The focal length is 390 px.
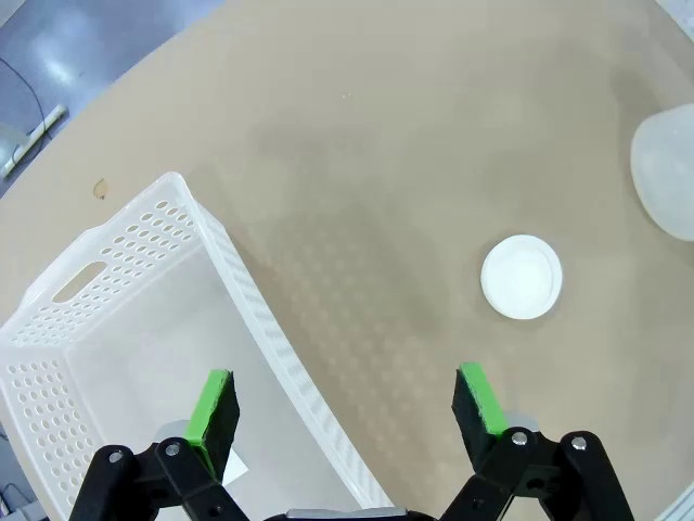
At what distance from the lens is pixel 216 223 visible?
0.241 meters

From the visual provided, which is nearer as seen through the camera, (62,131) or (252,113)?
(252,113)

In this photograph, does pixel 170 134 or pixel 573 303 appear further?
pixel 170 134

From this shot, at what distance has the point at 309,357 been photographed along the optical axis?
0.821 feet

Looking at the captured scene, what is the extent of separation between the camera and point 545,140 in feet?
0.829

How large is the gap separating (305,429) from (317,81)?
0.820 ft

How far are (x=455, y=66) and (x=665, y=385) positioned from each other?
0.297 meters

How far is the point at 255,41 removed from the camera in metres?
0.289

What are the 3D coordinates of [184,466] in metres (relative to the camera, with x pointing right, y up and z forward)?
(-0.040, -0.050, 0.084)

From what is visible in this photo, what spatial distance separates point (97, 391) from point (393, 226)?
10.41 inches

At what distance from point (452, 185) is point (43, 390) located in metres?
0.344

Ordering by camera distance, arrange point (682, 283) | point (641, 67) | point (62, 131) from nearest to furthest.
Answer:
1. point (682, 283)
2. point (641, 67)
3. point (62, 131)

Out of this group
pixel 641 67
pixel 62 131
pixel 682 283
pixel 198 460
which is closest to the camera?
pixel 198 460

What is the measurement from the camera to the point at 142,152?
286mm

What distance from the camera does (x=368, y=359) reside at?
0.246 m

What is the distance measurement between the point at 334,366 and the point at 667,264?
265mm

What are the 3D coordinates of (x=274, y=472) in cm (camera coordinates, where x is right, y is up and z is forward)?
(-4.8, -14.0, 24.0)

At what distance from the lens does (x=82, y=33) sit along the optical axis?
1415mm

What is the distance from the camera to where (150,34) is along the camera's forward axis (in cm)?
133.8

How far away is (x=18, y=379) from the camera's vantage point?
0.213 meters

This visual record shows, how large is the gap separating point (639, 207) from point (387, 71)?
0.222 metres

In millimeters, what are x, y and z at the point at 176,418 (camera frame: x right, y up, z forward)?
(-122, -109, 253)
